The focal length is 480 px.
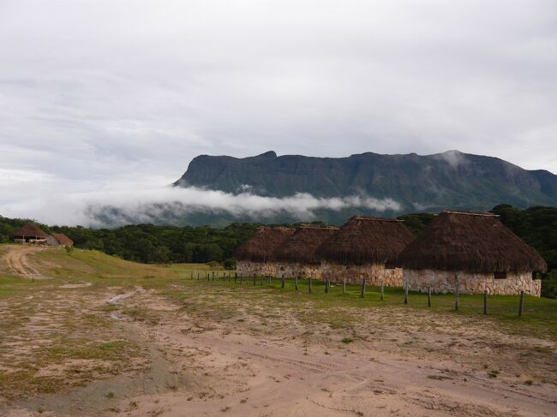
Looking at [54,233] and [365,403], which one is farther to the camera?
[54,233]

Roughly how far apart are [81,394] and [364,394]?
210 inches

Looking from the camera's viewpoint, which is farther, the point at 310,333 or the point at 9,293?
the point at 9,293

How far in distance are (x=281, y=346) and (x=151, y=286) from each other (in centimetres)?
2498

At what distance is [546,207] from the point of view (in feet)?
156

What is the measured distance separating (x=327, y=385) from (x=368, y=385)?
31.6 inches

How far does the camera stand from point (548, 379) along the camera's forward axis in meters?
9.81

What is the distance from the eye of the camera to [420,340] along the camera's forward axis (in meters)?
13.6

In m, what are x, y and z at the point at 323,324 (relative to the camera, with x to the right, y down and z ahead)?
(1.52, 3.90, 16.19)

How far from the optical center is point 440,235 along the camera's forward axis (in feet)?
91.7

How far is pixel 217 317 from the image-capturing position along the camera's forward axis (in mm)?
18797

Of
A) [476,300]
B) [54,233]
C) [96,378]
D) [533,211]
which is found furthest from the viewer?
[54,233]

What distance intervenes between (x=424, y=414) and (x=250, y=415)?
291cm

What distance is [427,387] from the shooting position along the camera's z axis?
9.40 m

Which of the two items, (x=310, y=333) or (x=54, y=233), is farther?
(x=54, y=233)

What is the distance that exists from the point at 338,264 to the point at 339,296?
921cm

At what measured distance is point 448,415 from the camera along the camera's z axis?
7902 mm

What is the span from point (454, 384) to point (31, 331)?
41.6 feet

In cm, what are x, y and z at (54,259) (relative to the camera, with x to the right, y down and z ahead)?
(-2297, 518, 4925)

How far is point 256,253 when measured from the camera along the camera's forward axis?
144 ft

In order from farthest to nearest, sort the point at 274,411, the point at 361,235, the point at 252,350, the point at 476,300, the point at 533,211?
the point at 533,211 → the point at 361,235 → the point at 476,300 → the point at 252,350 → the point at 274,411

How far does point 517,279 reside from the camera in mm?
27141

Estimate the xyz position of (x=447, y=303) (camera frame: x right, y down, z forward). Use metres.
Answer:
(7.74, 4.35, 21.97)
